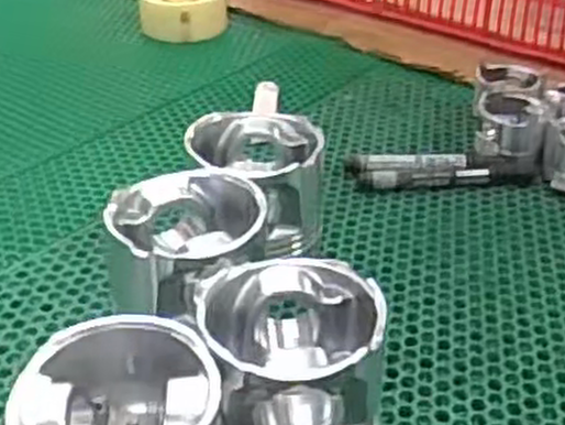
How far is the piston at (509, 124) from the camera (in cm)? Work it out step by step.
Endpoints: (477, 124), (545, 124)
Physical size ≈ 5.9 cm
Size in pixels = 545 - 477 = 68 px
Focal length ≈ 870 px
Distance = focal length × physical size / size in pixels = 870 × 5.9 / 68 = 75.5 cm
